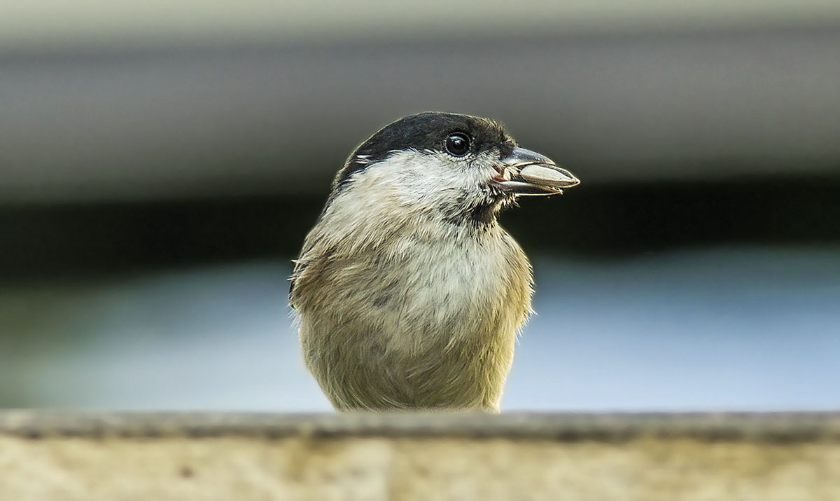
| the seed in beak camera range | 231 mm |
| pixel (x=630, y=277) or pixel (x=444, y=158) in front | pixel (x=444, y=158) |
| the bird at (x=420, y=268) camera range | 224 mm |
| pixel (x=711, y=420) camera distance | 125 mm |
